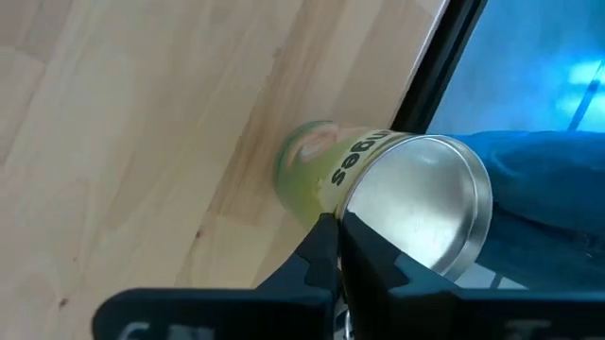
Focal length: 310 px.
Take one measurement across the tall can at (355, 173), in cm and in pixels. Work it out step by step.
Actual size ≈ 10.8 cm
Endpoints: (282, 147), (489, 222)
Apparent size = √((489 - 282)² + (222 - 147)²) = 220 px
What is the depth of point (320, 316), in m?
0.036
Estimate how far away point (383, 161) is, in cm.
12.3
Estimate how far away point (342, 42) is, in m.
0.170
